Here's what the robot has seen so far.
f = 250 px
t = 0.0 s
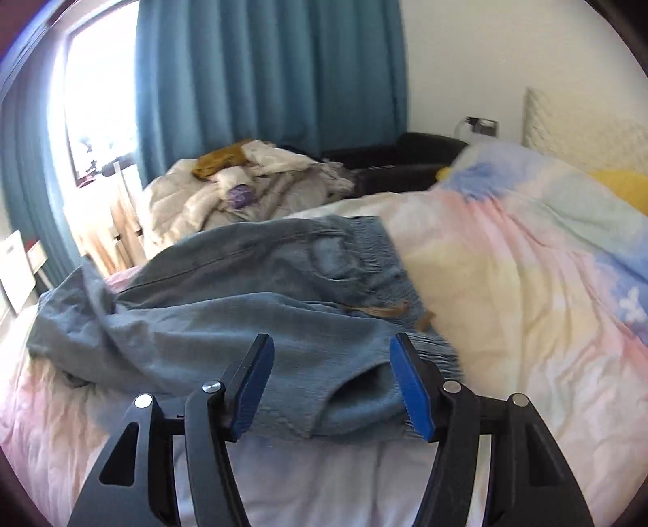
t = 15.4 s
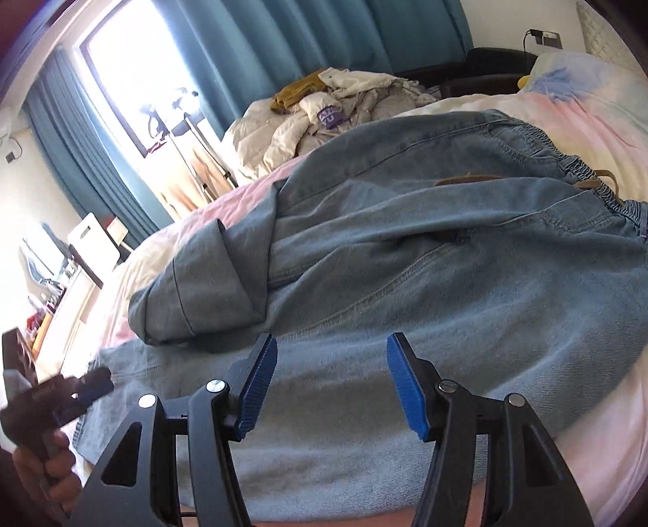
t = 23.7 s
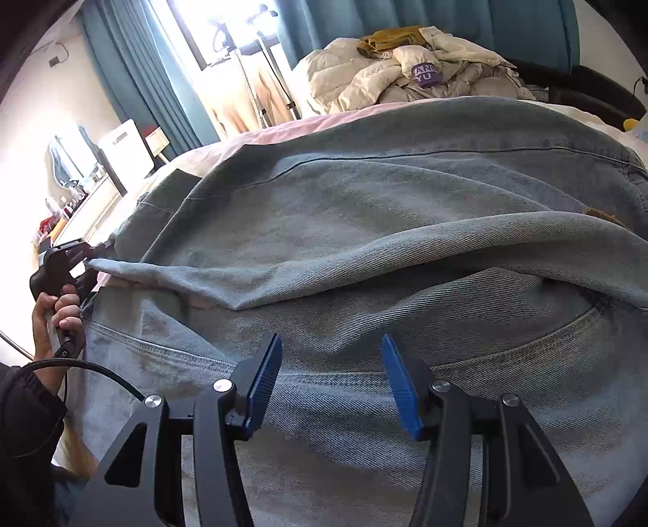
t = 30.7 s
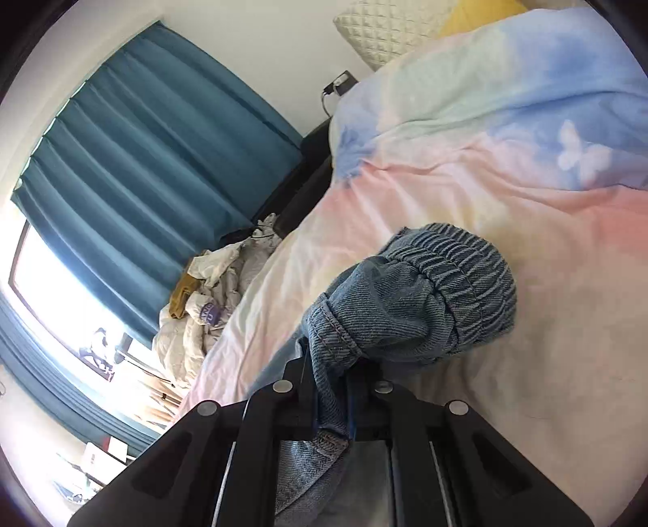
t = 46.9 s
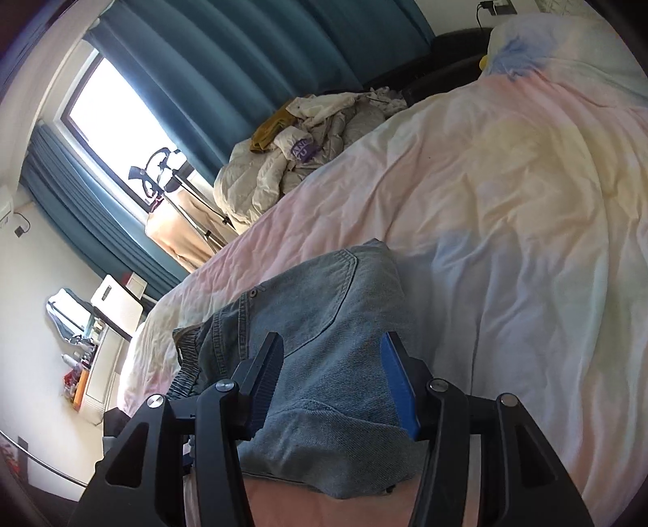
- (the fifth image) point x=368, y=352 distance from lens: 7 inches
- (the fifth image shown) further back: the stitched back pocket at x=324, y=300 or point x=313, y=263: point x=313, y=263
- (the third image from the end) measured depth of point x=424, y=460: 4 inches
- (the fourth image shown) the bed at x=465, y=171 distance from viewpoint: 11 inches
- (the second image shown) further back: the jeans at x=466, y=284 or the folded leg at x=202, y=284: the folded leg
